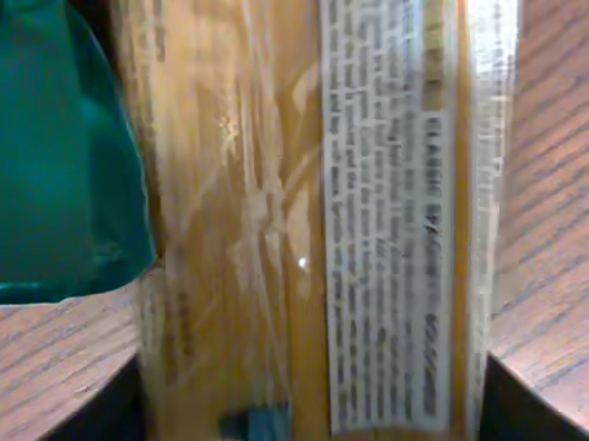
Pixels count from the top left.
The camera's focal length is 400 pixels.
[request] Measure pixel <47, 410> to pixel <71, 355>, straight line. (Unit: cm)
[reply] 1.8
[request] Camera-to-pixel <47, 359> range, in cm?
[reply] 10.3
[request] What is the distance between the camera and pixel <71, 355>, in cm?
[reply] 10.2
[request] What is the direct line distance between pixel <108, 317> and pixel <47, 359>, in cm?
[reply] 2.0
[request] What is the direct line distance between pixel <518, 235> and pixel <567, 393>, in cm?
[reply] 4.2
